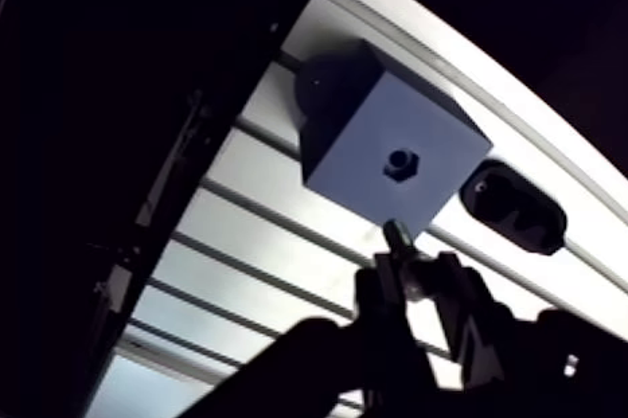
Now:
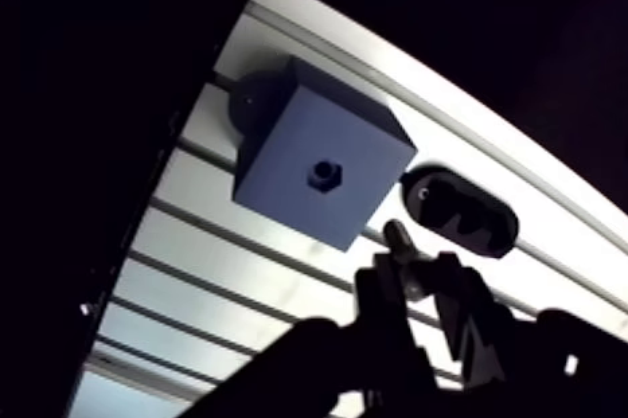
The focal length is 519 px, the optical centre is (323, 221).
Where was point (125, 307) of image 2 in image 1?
[164, 290]
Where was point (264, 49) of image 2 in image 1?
[333, 30]
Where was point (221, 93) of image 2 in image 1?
[287, 73]
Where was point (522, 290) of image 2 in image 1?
[562, 288]
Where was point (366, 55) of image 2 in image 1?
[436, 45]
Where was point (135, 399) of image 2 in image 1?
[163, 385]
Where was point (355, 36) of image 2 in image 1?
[426, 25]
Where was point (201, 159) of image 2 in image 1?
[257, 140]
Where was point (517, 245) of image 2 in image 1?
[564, 243]
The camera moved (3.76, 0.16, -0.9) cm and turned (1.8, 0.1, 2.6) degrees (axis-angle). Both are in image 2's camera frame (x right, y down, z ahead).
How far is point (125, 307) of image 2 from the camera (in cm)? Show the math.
In image 1: (164, 290)
Lens distortion: too large to triangulate
Depth ≈ 39.9 cm
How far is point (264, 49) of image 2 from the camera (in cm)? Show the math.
In image 1: (333, 30)
Lens distortion: too large to triangulate
Depth ≈ 30.5 cm
